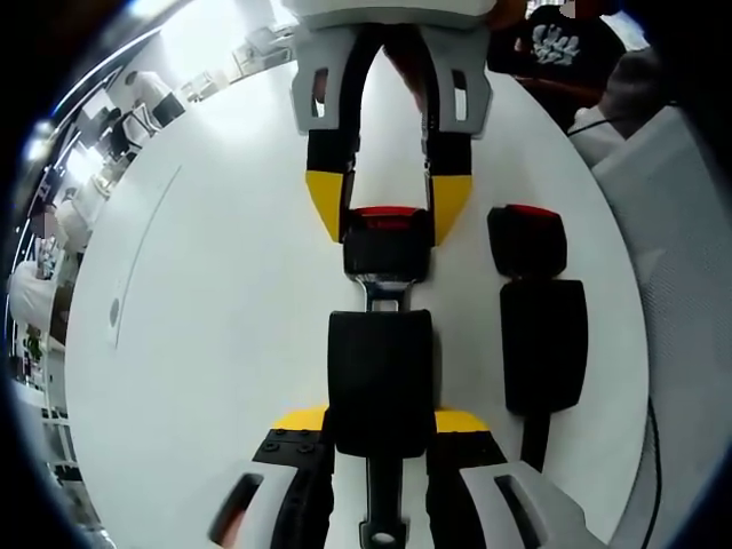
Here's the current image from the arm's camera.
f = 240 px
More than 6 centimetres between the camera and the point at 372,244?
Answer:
Yes.
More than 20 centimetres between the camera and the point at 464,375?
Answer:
No.
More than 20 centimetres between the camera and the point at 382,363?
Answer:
No.
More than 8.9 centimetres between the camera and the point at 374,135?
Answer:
Yes.
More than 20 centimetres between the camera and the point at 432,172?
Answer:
No.
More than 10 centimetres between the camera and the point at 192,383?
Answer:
Yes.
